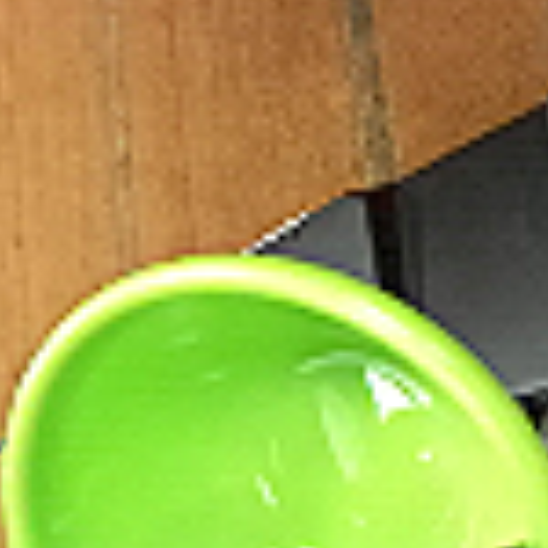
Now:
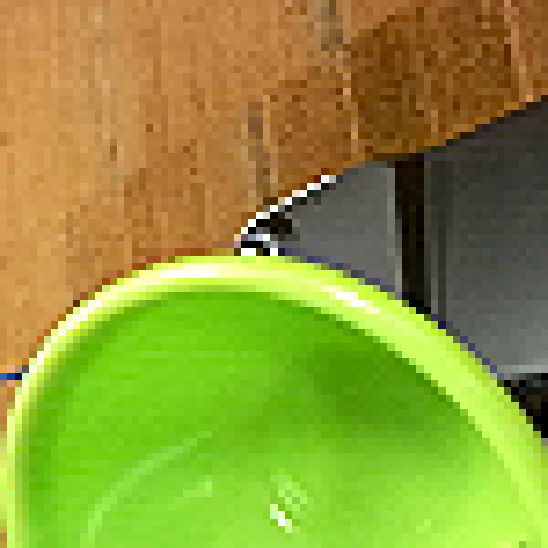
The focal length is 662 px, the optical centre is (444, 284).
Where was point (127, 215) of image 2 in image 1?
hidden
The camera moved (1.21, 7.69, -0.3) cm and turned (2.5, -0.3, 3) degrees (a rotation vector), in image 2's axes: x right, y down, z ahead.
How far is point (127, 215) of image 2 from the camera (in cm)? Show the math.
Same point in image 1: hidden, so can't triangulate
Estimated depth ≈ 103.4 cm
